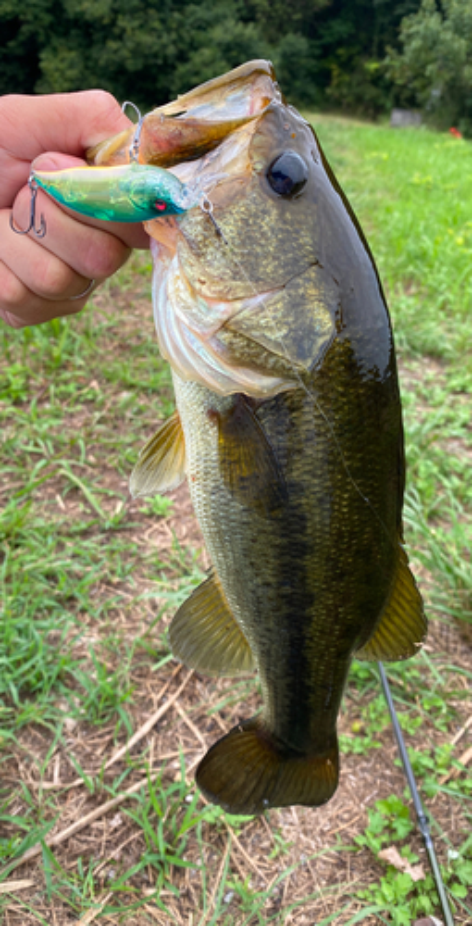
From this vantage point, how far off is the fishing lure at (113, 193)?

The depth of the fishing lure at (113, 193) is 22.3 centimetres.

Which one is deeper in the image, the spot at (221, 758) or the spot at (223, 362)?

Looking at the spot at (223, 362) and the spot at (221, 758), the one further back is the spot at (221, 758).

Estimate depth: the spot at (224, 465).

The spot at (224, 465) appears at a camera distance of 27.0 centimetres.

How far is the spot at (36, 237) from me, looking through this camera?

The spot at (36, 237) is at a depth of 29.0 centimetres.

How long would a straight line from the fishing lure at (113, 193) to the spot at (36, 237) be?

Going straight from the fishing lure at (113, 193) to the spot at (36, 237) covers 8.2 centimetres.

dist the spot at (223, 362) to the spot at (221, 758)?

The segment joining the spot at (223, 362) and the spot at (221, 758) has a length of 18.8 centimetres.

